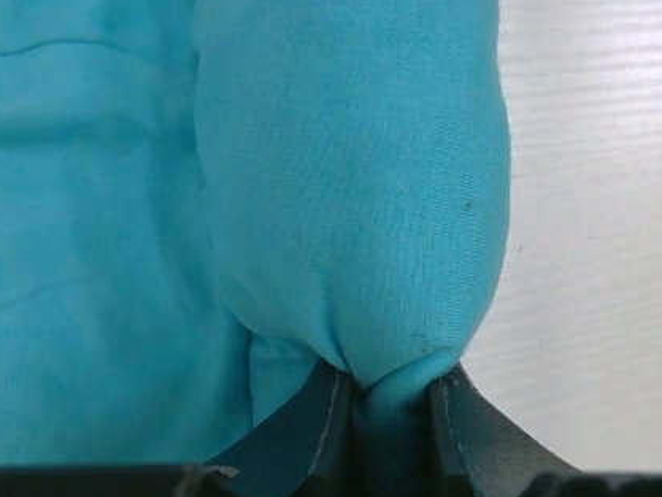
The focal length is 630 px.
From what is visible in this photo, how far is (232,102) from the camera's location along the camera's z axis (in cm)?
13.0

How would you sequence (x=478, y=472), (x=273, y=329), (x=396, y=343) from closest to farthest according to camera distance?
(x=478, y=472)
(x=396, y=343)
(x=273, y=329)

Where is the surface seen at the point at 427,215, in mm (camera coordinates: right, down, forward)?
(18, -6, 113)

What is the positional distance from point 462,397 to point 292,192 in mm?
50

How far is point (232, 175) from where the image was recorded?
131 mm

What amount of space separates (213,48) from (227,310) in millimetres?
60

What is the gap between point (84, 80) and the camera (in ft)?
0.50

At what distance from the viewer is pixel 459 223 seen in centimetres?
11.4

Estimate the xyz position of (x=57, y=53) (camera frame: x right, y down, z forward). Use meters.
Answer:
(-0.062, -0.044, 0.151)

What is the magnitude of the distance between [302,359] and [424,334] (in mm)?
38

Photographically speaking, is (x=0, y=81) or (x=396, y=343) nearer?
(x=396, y=343)

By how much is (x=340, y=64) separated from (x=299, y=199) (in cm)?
2.6

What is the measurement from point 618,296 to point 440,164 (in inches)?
4.13

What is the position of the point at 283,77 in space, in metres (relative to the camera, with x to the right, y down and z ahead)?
(-0.009, -0.033, 0.123)

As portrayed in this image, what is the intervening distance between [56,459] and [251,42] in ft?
0.35

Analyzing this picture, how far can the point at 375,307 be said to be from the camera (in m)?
0.11

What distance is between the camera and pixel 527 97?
17.8 centimetres

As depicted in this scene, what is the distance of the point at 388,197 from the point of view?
4.46 inches

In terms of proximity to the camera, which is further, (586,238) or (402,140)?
(586,238)

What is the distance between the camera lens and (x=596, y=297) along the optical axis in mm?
186

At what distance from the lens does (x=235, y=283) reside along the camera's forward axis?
139 mm

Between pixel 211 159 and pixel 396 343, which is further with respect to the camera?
pixel 211 159

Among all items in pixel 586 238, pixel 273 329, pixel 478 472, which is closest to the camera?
pixel 478 472
